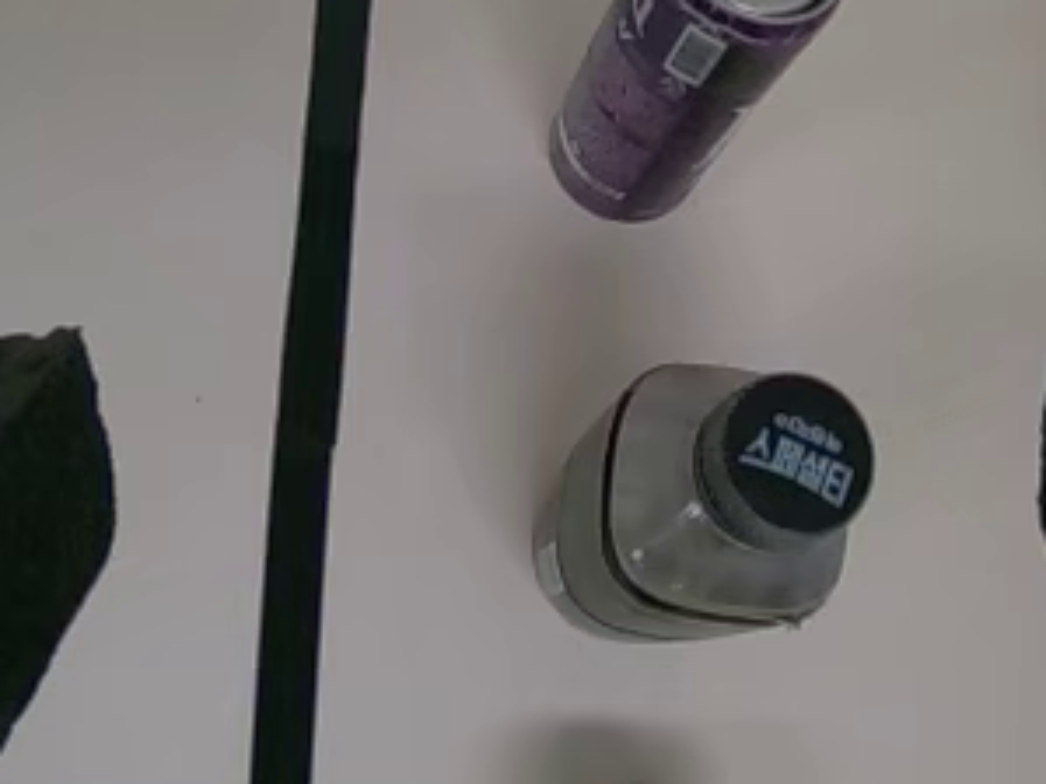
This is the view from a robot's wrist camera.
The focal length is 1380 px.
Input: How wide is the black cap where the fingers would close on it?
Output: Just about 41 mm.
Input: How far apart are the black cap located at (785, 453) and the bottle located at (697, 512) in real space, point to point?
Output: They're about 29 mm apart.
Input: Camera distance of the bottle located at (697, 512)?
Output: The camera is 332 mm from the bottle located at (697, 512).
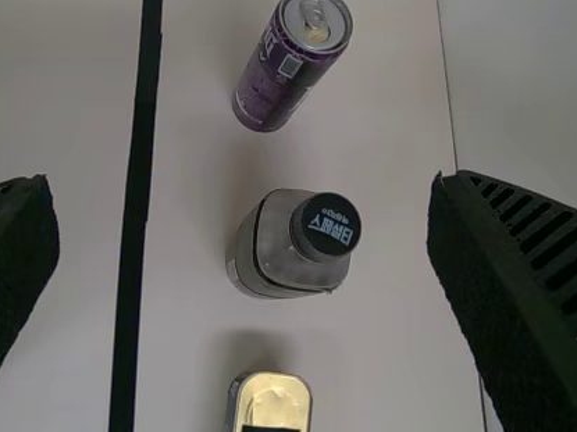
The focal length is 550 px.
Input: How far apart are the bottle located at (295, 243) and the purple can located at (306, 35) in real space, point to point?
Output: They're about 146 mm apart.
Input: Camera distance of the black cap?
Output: The camera is 318 mm from the black cap.
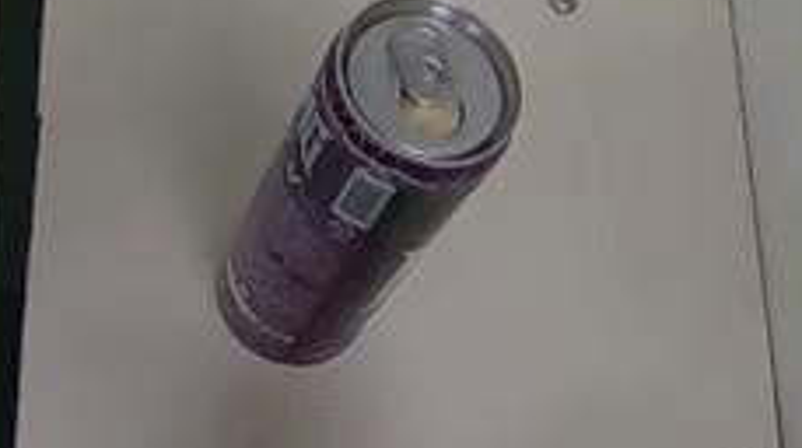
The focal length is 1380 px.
Input: Camera distance of the purple can?
Output: The camera is 376 mm from the purple can.
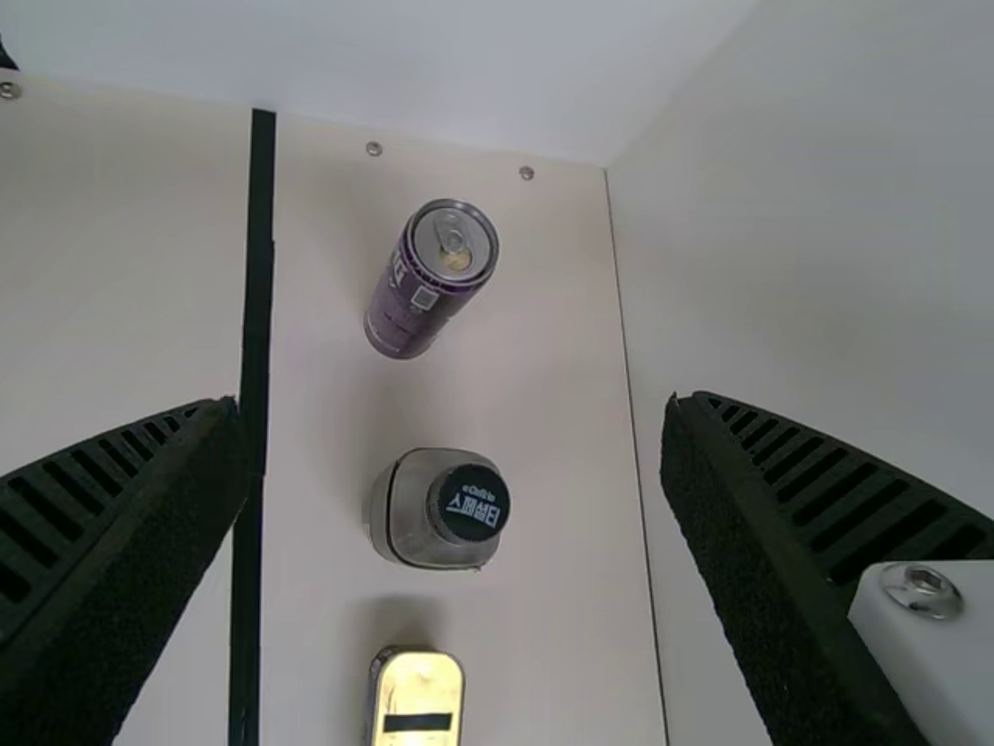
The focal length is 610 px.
Input: Camera distance of the black cap?
Output: The camera is 300 mm from the black cap.
